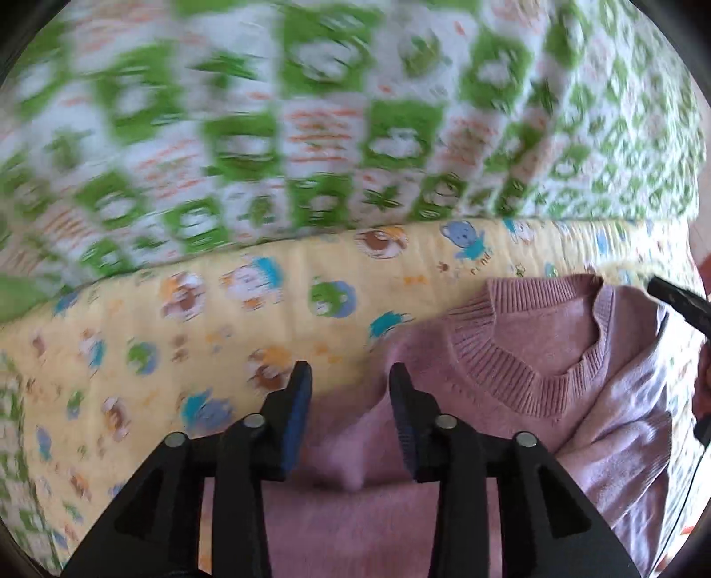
nearest pick (point (401, 82), point (426, 347)) - Point (401, 82).
est. distance the yellow bear-print sheet at (222, 312) to point (558, 409) - 250 mm.
line length point (429, 330) to point (435, 367) - 23 mm.
depth of the small pink knit sweater at (534, 355) - 169 mm.
